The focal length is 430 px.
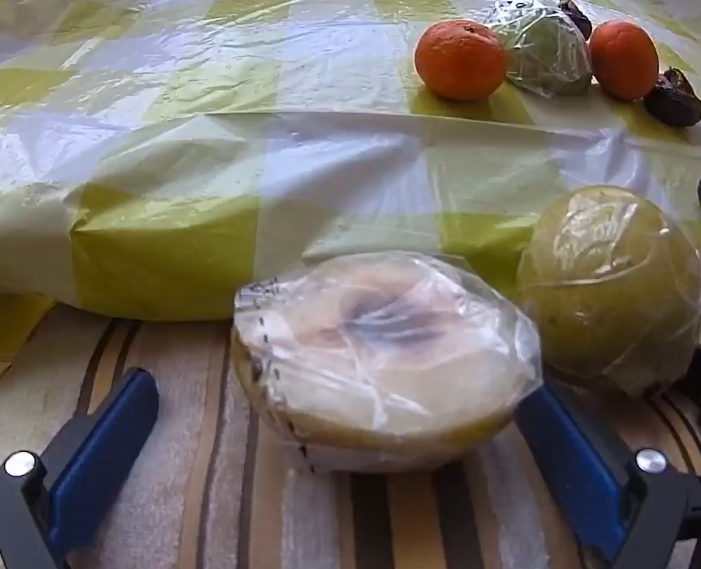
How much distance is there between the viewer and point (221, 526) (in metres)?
0.083

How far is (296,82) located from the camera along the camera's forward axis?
18.0 cm

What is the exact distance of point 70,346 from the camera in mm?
116

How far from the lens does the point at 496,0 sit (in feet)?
0.892

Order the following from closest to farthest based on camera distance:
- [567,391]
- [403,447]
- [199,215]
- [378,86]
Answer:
[403,447], [567,391], [199,215], [378,86]

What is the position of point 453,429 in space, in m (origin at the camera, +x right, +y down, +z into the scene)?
(0.018, 0.026, 0.072)

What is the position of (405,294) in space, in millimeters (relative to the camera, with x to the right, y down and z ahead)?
(12, 2, 95)

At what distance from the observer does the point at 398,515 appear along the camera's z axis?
0.084 metres

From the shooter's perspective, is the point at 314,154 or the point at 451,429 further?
the point at 314,154

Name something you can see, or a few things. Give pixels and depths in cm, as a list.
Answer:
- halved fruit [381,359]: 8.0 cm

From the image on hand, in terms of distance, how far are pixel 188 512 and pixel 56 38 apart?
0.301 m

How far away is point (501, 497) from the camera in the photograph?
8.6 cm

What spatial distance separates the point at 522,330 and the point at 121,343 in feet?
0.366

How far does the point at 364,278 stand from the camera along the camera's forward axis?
9.8cm

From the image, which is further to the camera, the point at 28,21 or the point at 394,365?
the point at 28,21

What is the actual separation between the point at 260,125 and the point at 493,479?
0.139 meters

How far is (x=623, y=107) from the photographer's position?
0.188 metres

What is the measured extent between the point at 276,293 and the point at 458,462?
0.057 m
